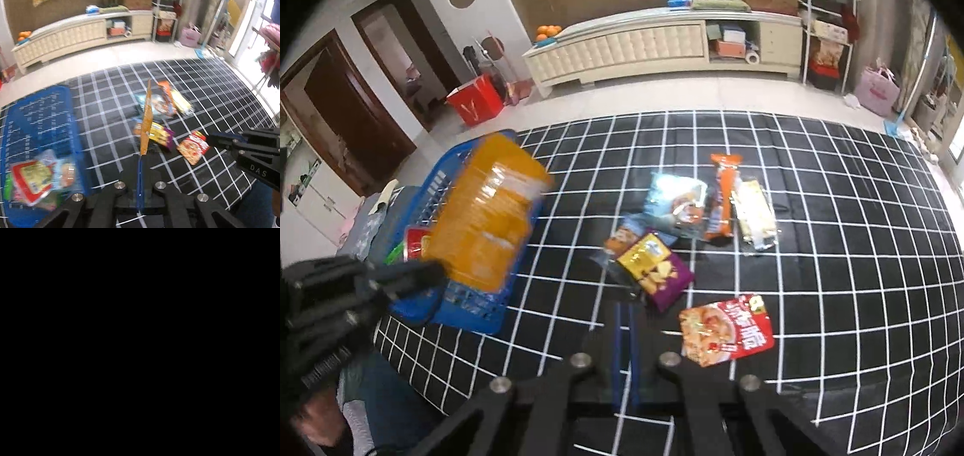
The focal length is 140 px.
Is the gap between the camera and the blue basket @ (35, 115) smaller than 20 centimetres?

no

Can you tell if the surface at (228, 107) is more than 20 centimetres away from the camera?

yes

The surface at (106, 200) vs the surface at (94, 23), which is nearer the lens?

the surface at (106, 200)

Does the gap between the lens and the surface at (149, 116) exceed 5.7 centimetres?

yes

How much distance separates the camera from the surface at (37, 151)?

28.2 centimetres

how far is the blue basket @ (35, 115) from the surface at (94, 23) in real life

131.9 centimetres

